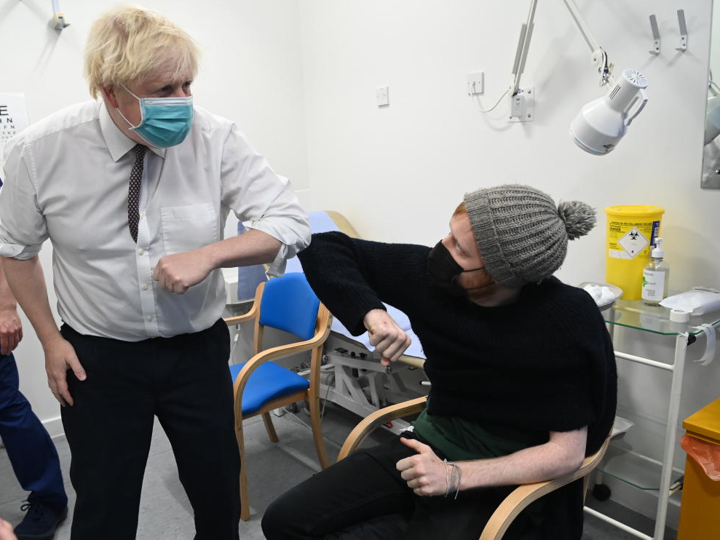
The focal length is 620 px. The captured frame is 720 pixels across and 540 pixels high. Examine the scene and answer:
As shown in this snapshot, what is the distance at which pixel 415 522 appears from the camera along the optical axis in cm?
136

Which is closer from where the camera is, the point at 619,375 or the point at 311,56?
the point at 619,375

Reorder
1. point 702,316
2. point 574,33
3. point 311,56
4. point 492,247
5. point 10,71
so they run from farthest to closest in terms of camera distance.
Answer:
point 311,56, point 10,71, point 574,33, point 702,316, point 492,247

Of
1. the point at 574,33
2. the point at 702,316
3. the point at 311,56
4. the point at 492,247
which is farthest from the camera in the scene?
the point at 311,56

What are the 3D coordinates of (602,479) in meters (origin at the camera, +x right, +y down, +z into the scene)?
(0.90, 0.78, 2.34)

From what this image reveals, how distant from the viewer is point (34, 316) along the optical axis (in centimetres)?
138

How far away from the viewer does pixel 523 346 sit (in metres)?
1.33

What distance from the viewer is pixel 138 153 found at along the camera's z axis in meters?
1.32

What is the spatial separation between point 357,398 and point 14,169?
6.08 feet

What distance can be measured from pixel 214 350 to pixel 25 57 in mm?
1995

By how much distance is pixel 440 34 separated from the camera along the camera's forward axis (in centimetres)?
265

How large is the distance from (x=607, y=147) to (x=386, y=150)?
138 cm

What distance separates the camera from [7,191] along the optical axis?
4.23ft

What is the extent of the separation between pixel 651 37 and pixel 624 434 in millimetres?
1295

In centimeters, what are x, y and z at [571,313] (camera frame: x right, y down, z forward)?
(44, 9, 132)

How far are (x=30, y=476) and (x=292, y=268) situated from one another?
4.41ft

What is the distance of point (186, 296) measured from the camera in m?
1.38

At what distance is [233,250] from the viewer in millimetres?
1304

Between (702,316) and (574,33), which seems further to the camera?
(574,33)

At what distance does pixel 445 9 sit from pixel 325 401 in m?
1.88

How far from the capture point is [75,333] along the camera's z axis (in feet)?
4.55

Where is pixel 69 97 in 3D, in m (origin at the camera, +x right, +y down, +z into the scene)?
(-1.35, -0.80, 2.82)

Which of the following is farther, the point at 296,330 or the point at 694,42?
the point at 296,330
